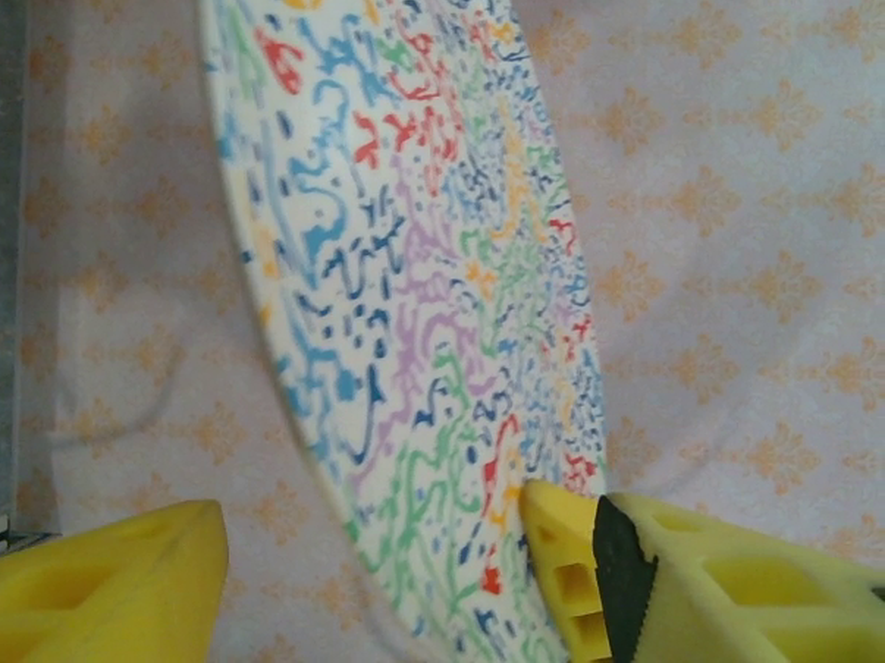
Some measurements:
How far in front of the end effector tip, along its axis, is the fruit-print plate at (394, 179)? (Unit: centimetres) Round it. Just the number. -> 6
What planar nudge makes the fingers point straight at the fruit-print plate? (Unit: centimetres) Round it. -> 1 left, then 4 up
